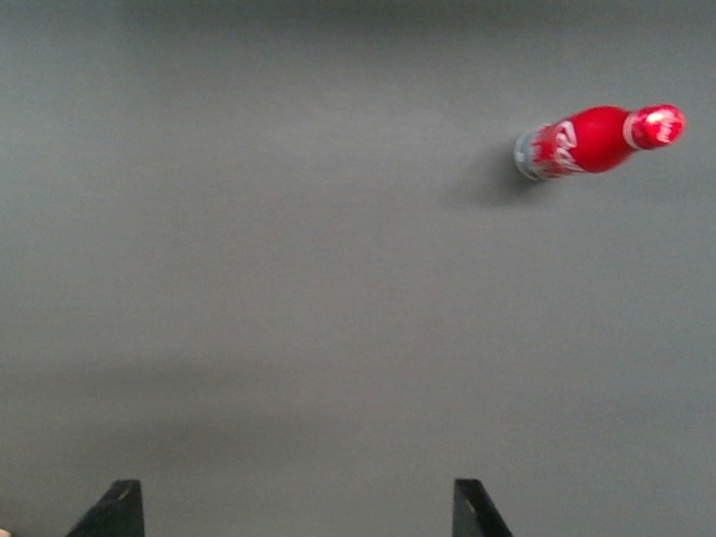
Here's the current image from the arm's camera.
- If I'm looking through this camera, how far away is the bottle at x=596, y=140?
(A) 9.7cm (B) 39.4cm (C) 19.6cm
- B
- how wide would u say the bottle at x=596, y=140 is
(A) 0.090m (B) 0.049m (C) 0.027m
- B
